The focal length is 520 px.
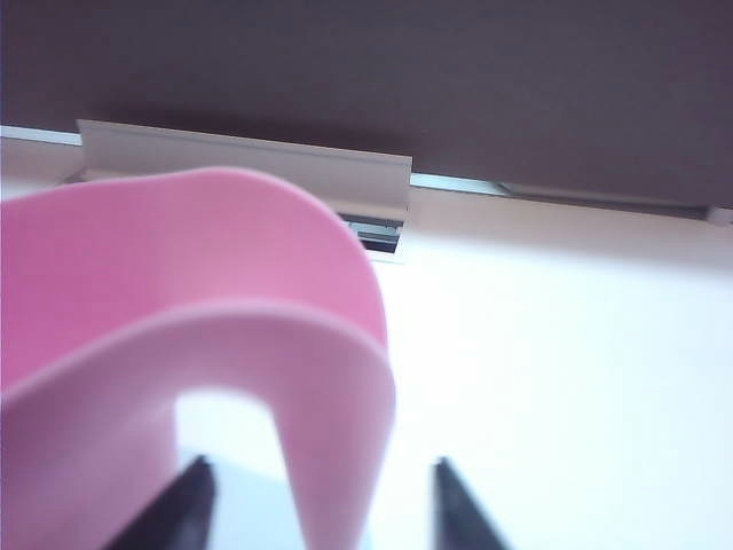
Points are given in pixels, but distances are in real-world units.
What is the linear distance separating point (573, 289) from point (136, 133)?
483 millimetres

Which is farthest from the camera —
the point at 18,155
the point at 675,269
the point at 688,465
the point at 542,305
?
the point at 18,155

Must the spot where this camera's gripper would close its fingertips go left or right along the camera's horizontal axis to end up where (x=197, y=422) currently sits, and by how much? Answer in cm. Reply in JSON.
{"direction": "left", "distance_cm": 10.0}

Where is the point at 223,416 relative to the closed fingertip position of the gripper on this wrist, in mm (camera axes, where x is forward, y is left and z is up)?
(232, 85, -53)

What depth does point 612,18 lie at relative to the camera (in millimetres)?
447

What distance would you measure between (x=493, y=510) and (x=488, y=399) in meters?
0.272

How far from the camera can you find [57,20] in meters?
0.547

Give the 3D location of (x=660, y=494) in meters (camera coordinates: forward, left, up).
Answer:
(0.294, -0.161, -0.124)

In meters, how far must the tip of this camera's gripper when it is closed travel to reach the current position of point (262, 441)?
0.234

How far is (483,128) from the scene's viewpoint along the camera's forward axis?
53.1 centimetres

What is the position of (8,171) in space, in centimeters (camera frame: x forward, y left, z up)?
(59.4, 41.5, 11.6)

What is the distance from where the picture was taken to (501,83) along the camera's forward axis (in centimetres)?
50.0

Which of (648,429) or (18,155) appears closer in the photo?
(648,429)

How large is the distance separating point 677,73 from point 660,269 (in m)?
0.174

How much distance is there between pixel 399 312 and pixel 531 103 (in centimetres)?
25.2

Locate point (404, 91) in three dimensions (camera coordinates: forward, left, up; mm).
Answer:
(522, -32, 182)

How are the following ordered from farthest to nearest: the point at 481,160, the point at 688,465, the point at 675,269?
1. the point at 481,160
2. the point at 675,269
3. the point at 688,465

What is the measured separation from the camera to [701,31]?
439 mm

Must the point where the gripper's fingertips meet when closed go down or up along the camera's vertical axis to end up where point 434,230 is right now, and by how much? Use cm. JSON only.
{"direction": "up", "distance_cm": 8.0}

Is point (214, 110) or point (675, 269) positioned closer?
point (675, 269)

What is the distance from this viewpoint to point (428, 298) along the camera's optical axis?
0.433 meters

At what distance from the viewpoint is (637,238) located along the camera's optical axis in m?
0.520

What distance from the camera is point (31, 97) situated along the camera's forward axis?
61.6 centimetres

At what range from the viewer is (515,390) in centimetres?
35.4

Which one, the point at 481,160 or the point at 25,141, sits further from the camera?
the point at 25,141

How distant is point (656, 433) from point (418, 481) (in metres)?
0.156

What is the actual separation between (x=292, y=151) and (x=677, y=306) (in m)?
0.392
